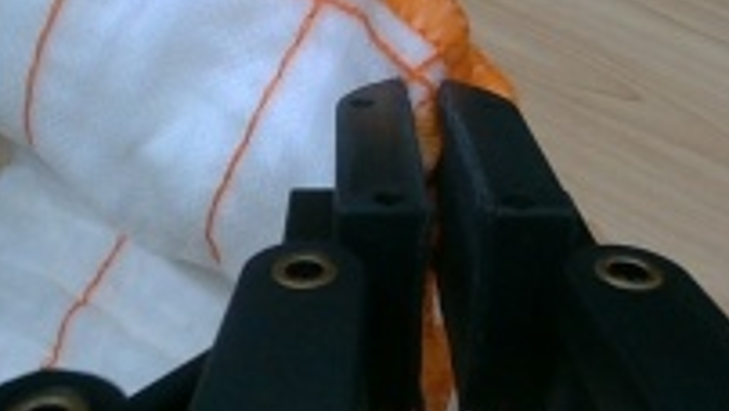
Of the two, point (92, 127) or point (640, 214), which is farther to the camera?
point (640, 214)

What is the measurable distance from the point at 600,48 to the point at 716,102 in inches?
1.74

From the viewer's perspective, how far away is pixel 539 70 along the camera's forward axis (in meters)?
0.280

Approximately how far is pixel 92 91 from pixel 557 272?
0.333 feet

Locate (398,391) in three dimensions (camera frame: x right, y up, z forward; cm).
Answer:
(0.3, -1.8, 8.0)

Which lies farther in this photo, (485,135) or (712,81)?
(712,81)

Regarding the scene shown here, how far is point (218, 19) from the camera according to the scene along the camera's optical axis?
11.9 cm

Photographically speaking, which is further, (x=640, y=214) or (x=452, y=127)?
(x=640, y=214)

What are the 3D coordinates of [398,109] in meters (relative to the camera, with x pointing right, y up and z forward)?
(0.004, 0.012, 0.094)

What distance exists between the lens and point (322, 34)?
0.111 metres

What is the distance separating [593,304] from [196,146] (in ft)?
0.269

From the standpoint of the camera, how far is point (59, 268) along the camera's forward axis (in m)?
0.205

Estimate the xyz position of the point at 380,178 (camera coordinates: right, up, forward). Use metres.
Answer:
(0.002, 0.003, 0.080)

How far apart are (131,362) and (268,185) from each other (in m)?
0.087

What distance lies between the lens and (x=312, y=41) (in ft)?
0.367

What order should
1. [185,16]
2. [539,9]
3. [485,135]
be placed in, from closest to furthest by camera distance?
[485,135] → [185,16] → [539,9]

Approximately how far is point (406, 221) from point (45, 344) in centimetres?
15.4

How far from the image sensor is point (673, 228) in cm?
23.5

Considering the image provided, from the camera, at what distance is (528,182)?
0.257 ft

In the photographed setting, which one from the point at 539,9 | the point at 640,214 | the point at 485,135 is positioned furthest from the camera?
the point at 539,9

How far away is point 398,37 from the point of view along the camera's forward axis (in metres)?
0.103

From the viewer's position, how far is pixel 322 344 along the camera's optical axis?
6.2 cm

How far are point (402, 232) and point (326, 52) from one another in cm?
4.5
